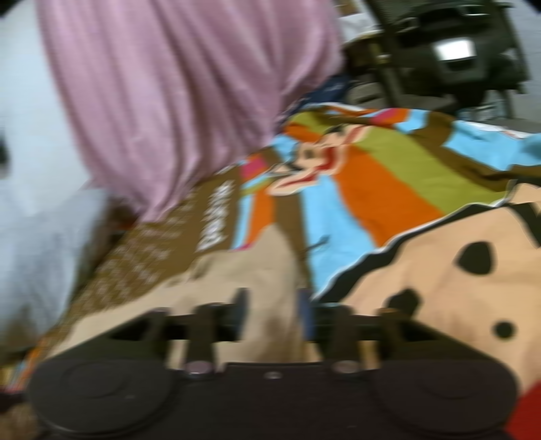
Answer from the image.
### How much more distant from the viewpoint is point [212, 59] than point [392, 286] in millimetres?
821

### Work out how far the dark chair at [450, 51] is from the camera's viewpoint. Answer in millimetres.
441

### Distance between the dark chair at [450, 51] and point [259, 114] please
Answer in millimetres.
929

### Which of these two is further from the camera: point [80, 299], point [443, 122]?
point [80, 299]

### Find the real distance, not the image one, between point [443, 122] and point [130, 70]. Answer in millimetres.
1269

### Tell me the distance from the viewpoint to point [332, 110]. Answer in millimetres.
738

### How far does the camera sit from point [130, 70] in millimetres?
883

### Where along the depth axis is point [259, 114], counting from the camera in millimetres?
1169

